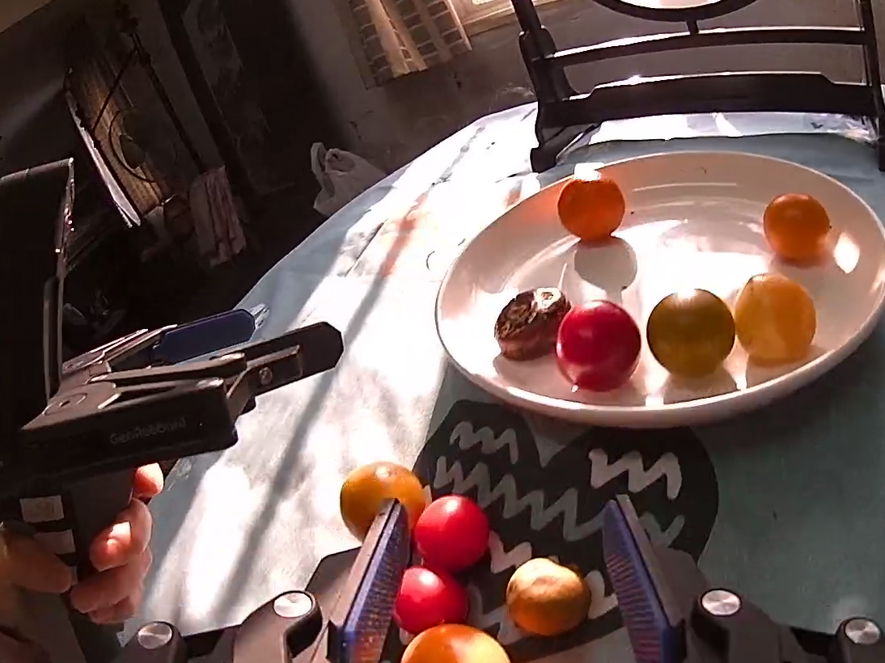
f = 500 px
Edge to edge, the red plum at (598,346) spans 37 mm.
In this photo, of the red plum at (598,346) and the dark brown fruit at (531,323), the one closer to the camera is the red plum.
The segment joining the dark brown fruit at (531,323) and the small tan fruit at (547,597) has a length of 136 mm.
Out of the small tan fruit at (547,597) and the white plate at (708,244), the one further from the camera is the white plate.
